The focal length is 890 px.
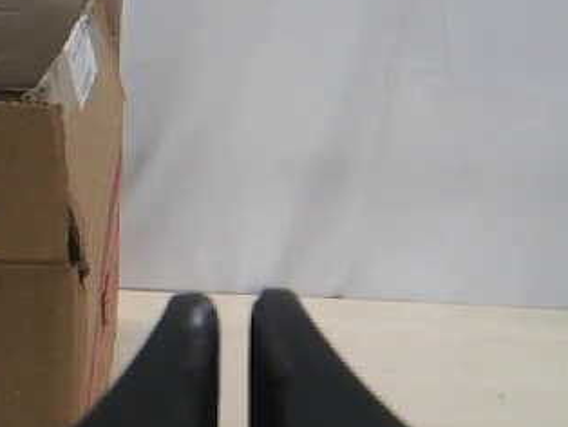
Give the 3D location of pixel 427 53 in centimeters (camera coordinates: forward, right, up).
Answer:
(64.9, 10.3, 11.6)

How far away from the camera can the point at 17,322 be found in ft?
1.178

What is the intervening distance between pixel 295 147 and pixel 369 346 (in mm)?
155

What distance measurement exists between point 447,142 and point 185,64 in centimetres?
20.4

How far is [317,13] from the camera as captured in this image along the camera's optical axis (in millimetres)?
635

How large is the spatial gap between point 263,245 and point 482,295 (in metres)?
0.177

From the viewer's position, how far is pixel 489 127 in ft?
2.210

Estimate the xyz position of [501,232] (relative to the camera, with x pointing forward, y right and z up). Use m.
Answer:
(0.707, 0.166, -0.014)

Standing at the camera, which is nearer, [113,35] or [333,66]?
[113,35]

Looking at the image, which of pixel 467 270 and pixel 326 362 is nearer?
pixel 326 362

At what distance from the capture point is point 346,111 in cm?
66.6

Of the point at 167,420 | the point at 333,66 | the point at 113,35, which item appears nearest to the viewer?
the point at 167,420

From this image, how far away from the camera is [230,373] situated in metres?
0.557

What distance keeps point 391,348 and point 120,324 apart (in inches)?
7.70

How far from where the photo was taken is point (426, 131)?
674 mm

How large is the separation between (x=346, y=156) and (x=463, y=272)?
0.439 feet

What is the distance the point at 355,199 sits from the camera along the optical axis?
27.31 inches

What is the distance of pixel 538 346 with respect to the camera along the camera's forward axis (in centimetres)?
66.6

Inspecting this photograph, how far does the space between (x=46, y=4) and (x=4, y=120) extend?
30.5 centimetres

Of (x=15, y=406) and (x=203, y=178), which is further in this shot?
(x=203, y=178)

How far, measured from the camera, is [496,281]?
722 millimetres

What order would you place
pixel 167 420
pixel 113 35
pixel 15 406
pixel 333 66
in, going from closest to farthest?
pixel 167 420 < pixel 15 406 < pixel 113 35 < pixel 333 66

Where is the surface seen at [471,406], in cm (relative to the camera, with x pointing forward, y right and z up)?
(58.1, 11.5, -11.9)
